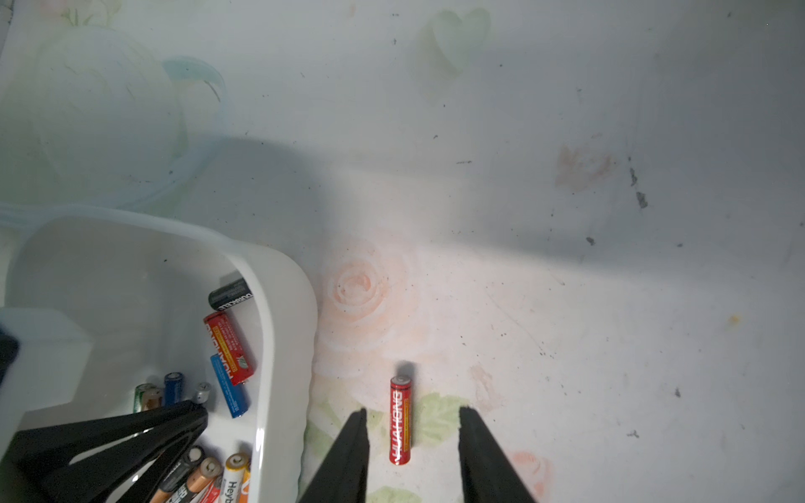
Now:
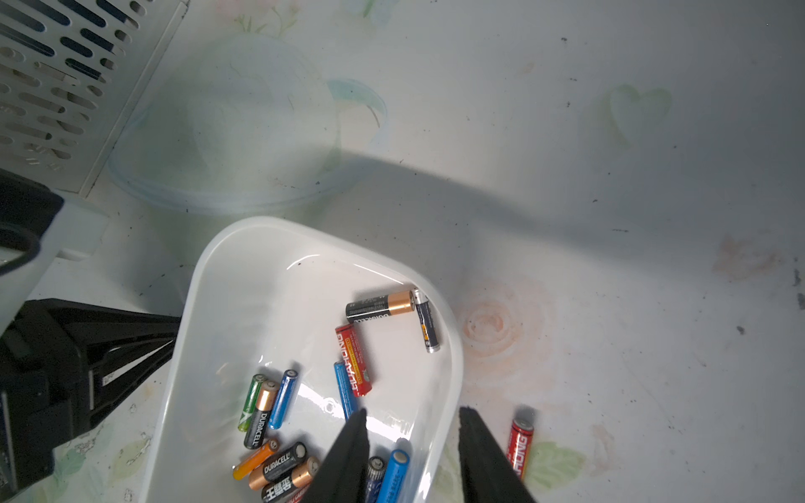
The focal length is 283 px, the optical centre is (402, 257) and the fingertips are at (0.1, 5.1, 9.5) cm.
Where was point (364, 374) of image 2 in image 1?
[239, 361]
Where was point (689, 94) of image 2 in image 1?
[506, 9]
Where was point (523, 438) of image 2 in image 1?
[399, 393]
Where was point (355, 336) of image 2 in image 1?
[226, 323]
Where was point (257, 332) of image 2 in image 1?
[132, 340]
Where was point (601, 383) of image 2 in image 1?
[470, 323]
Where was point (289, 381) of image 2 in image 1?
[172, 384]
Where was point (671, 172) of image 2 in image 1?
[500, 92]
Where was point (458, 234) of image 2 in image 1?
[311, 198]
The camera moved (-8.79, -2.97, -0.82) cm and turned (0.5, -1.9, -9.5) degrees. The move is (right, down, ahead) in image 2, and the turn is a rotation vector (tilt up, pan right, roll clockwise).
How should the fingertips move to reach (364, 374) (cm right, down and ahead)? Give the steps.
Same point in image 1: (239, 361)
Lens distortion: small
Without the rotation = (239, 361) rotated by (-0.5, 1.9, 9.5) degrees = (236, 335)
Parallax in x = 236 - 364 = -128 px
Pixels from centre = 236 - 402 = -166 px
Depth = (focal length · move right - pixels from centre · move ahead) / parallax = (283 · (-8.79) - (-166) · (-0.82)) / (-128) = (-2487.57 - 136.12) / (-128) = -2623.69 / (-128) = 20.5 cm
Right of the camera ≈ -2.8 cm
Down from the camera ≈ 8.0 cm
From the fingertips = (right, down, depth) - fingertips = (-2.8, 8.0, 20.5) - (0.1, 5.1, 9.5) = (-2.9, 2.9, 11.0) cm
Between the fingers? no
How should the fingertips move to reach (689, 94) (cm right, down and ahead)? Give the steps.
Same point in image 1: (506, 9)
Lens distortion: small
Without the rotation = (506, 9) rotated by (-0.5, 1.9, 9.5) degrees = (556, 31)
Parallax in x = 556 - 689 = -133 px
Pixels from centre = 556 - 402 = 154 px
Depth = (focal length · move right - pixels from centre · move ahead) / parallax = (283 · (-8.79) - 154 · (-0.82)) / (-133) = (-2487.57 - (-126.28)) / (-133) = -2361.29 / (-133) = 17.8 cm
Right of the camera ≈ 18.1 cm
Down from the camera ≈ -9.7 cm
From the fingertips = (right, down, depth) - fingertips = (18.1, -9.7, 17.8) - (0.1, 5.1, 9.5) = (18.0, -14.8, 8.3) cm
Between the fingers? no
